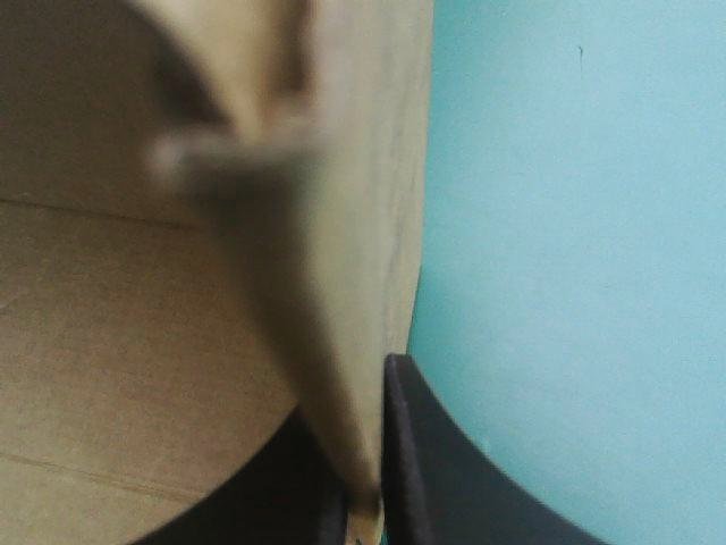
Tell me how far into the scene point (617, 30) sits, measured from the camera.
0.243 m.
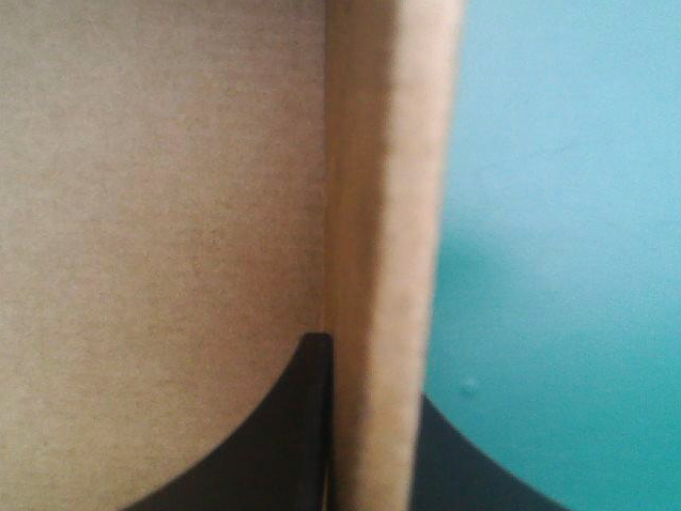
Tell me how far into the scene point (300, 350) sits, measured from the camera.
0.108 m.
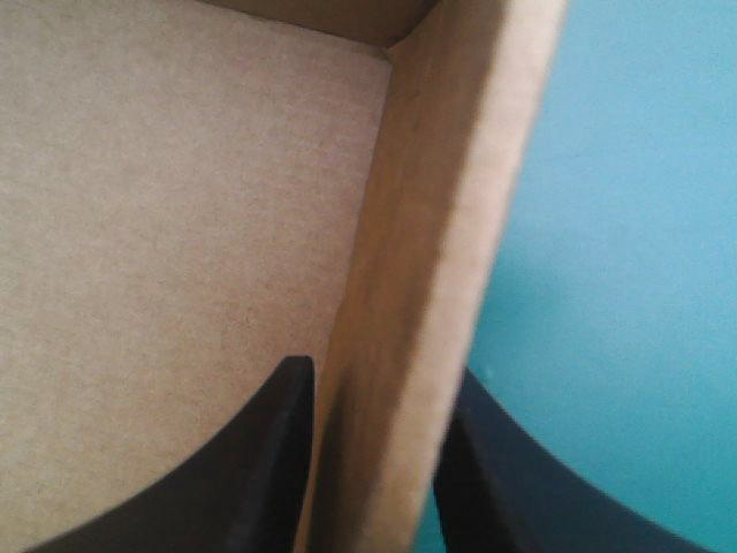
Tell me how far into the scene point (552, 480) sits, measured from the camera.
0.076 m.
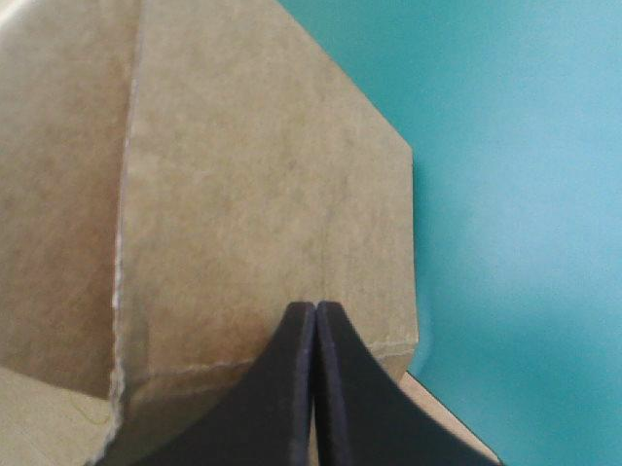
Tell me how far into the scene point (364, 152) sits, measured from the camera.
0.191 m.
